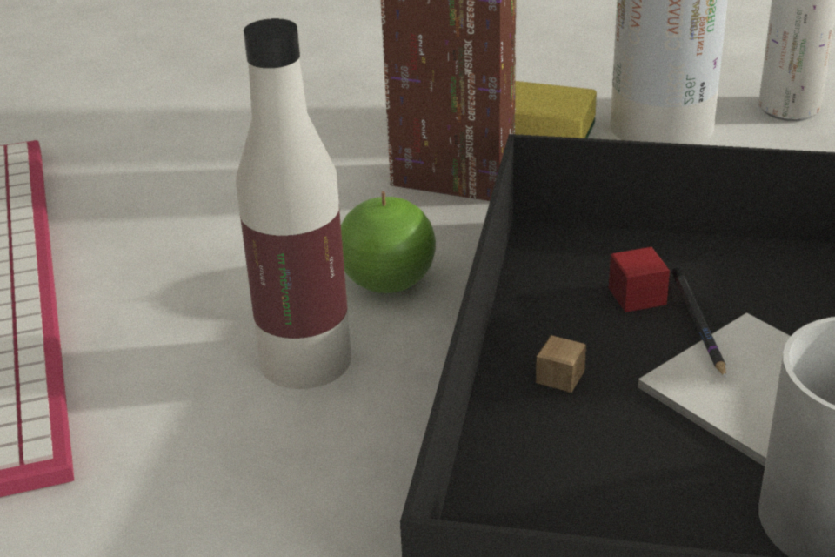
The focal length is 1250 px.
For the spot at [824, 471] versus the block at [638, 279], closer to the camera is the spot at [824, 471].
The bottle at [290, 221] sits 72.8 cm from the camera.
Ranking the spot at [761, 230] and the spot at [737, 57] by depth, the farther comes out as the spot at [737, 57].
